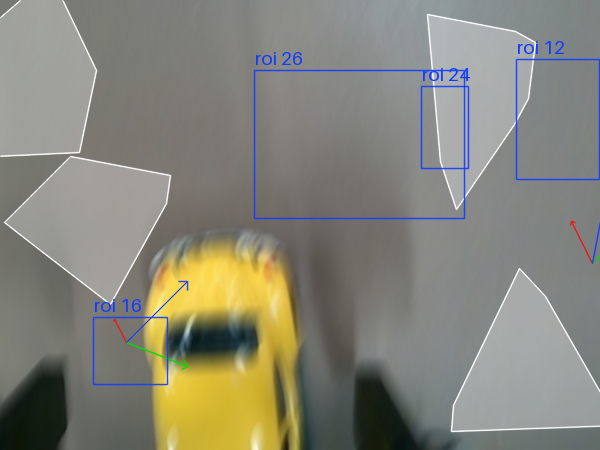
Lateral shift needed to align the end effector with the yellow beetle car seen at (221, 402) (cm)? 0.4 centimetres right
